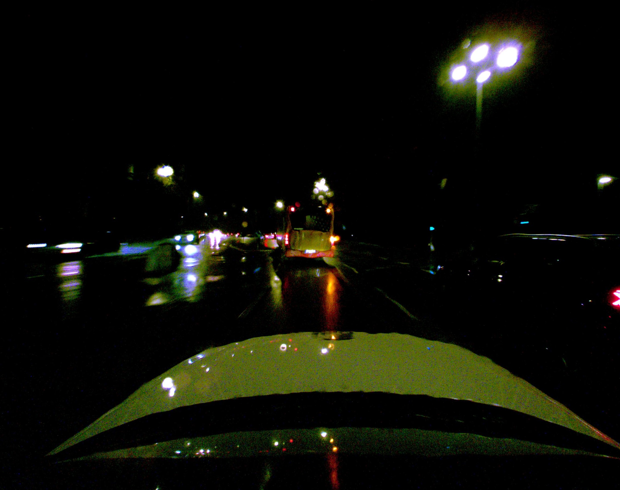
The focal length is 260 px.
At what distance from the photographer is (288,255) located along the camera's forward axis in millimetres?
13054

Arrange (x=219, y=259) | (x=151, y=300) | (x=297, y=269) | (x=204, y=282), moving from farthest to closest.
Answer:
(x=219, y=259) → (x=297, y=269) → (x=204, y=282) → (x=151, y=300)

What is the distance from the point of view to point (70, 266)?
1141cm

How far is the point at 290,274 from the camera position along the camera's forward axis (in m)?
13.1

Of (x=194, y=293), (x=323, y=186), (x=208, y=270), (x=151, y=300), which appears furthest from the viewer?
(x=323, y=186)

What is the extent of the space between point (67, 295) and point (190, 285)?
2.52m

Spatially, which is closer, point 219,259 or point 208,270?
point 208,270

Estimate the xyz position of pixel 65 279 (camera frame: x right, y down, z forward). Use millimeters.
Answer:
(-7318, 1004, 8478)

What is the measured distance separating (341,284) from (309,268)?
496 cm

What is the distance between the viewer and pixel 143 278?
8.83 m

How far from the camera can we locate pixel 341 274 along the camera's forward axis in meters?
9.96

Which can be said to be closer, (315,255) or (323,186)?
(315,255)

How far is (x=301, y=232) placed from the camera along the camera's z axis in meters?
13.0

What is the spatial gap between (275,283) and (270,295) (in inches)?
56.6

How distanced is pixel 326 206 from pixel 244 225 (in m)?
10.8

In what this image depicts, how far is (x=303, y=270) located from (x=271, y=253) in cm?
684

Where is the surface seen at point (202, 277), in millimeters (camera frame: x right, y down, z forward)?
(-3599, 1068, 9165)

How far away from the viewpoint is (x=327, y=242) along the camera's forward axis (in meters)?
13.2

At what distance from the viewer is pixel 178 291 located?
7129mm

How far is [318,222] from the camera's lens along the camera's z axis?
13161 mm

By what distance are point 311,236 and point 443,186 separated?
13.6 metres

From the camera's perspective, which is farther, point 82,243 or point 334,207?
point 82,243

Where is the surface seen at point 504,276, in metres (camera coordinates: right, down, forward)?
(2.76, 0.44, 3.51)
